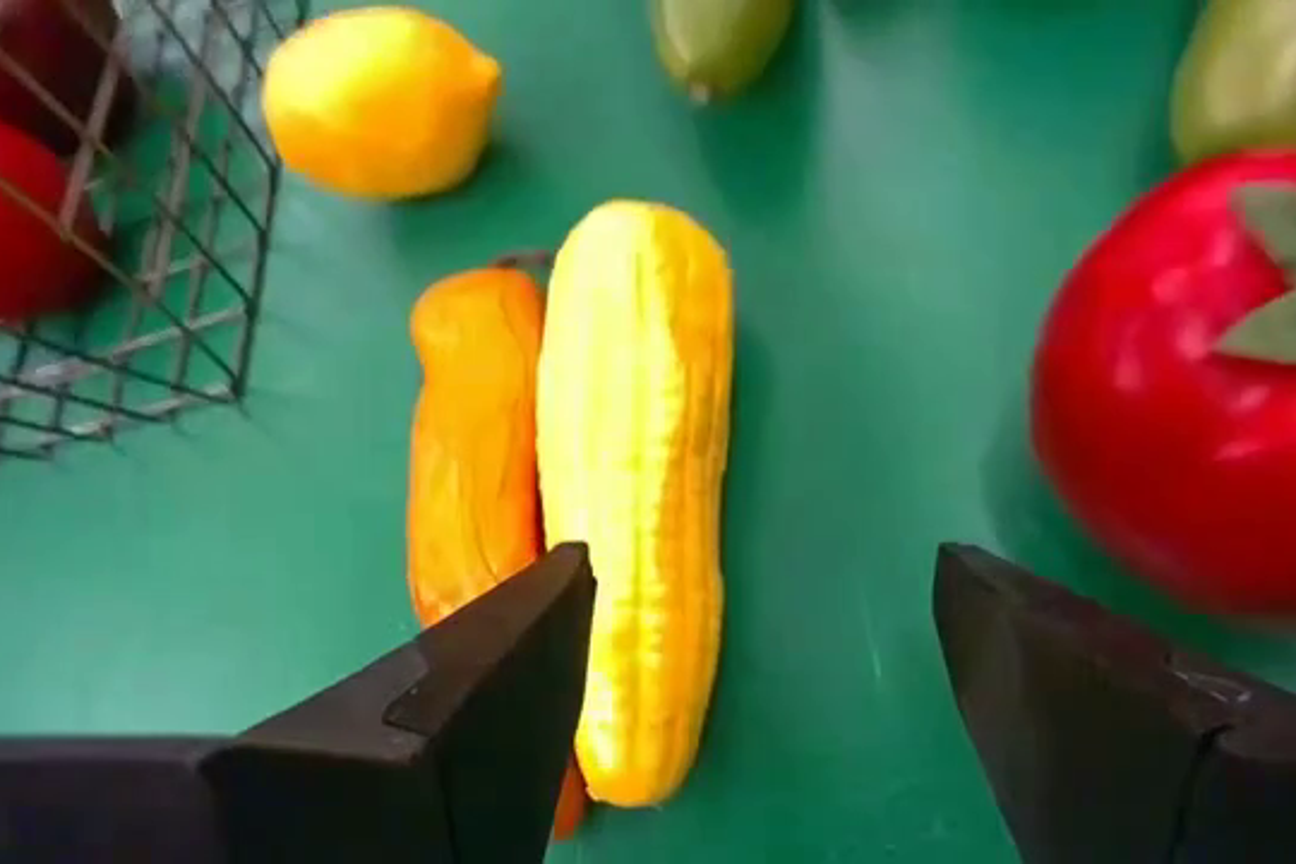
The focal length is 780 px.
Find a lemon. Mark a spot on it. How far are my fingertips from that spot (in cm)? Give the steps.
Where the fingertips would meet: pixel (767, 575), depth ~ 11.0 cm
Lemon: pixel (382, 87), depth ~ 20.6 cm
Forward = object depth - fingertip depth = 20.6 - 11.0 = 9.6 cm
Right of the fingertips ~ -9.3 cm
Down from the fingertips ~ -11.3 cm
Straight-line distance = sqrt(forward**2 + right**2 + down**2) = sqrt(9.6**2 + (-9.3)**2 + (-11.3)**2) = 17.5 cm
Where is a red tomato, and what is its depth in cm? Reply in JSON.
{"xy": [1198, 442], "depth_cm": 9.7}
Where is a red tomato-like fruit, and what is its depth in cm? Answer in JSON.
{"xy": [3, 272], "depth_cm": 24.0}
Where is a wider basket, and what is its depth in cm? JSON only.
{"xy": [190, 308], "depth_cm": 25.1}
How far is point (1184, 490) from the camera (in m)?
0.10
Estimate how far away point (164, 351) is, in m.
0.25
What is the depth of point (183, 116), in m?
0.30
